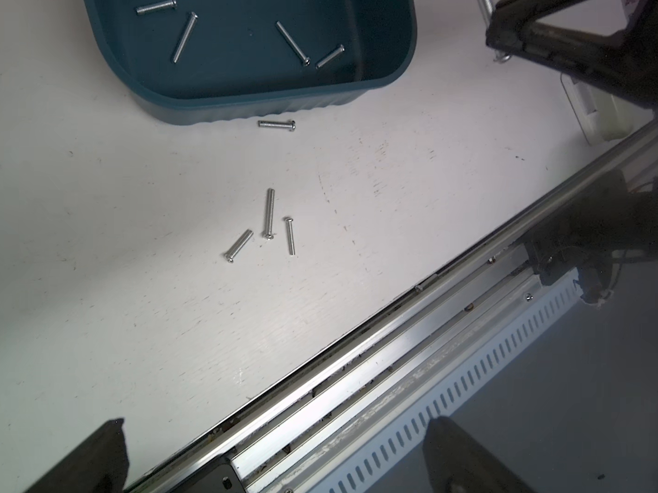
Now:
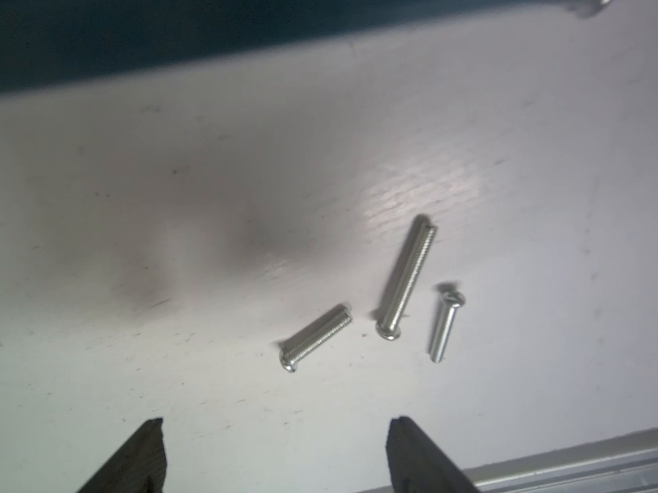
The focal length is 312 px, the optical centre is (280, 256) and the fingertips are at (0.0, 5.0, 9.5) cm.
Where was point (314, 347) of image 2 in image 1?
[239, 252]
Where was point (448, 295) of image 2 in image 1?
[288, 219]
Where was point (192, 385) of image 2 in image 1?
[179, 288]
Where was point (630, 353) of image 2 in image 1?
[367, 246]
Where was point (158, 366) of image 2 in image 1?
[162, 276]
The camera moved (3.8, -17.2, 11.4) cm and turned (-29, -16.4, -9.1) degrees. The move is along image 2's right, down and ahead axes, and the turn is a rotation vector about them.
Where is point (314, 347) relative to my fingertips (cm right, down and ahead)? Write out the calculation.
In image 1: (239, 252)
Lens distortion: small
Corrected for the turn = (239, 252) rotated by (29, 16.4, 9.1) degrees = (347, 77)
Parallax in y = 77 − 347 = -270 px
Pixels from centre = 77 − 256 = -179 px
Depth = (focal length × move down − pixels from centre × move ahead) ÷ parallax = (312 × (-17.2) − (-179) × 11.4) ÷ (-270) = (-5366.4 − (-2040.6)) ÷ (-270) = -3325.8 ÷ (-270) = 12.3 cm
Right of the camera ≈ 1.3 cm
Down from the camera ≈ 3.3 cm
Offset = (right, down, depth) − fingertips = (1.3, 3.3, 12.3) − (0.0, 5.0, 9.5) = (1.3, -1.7, 2.8) cm
Would closing now pinch that exact spot? no
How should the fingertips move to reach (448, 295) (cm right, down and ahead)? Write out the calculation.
In image 1: (288, 219)
Lens distortion: small
Corrected for the turn = (288, 219) rotated by (29, 16.4, 9.1) degrees = (418, 33)
Parallax in y = 33 − 295 = -262 px
Pixels from centre = 33 − 256 = -223 px
Depth = (focal length × move down − pixels from centre × move ahead) ÷ parallax = (312 × (-17.2) − (-223) × 11.4) ÷ (-262) = (-5366.4 − (-2542.2)) ÷ (-262) = -2824.2 ÷ (-262) = 10.8 cm
Right of the camera = (x − centre x) × depth ÷ focal length = (448 − 280) × 10.8 ÷ 312 = 5.8 cm
Down from the camera = (y − centre y) × depth ÷ focal length = (295 − 256) × 10.8 ÷ 312 = 1.4 cm
Offset = (right, down, depth) − fingertips = (5.8, 1.4, 10.8) − (0.0, 5.0, 9.5) = (5.8, -3.6, 1.3) cm
Would closing now pinch that exact spot? no
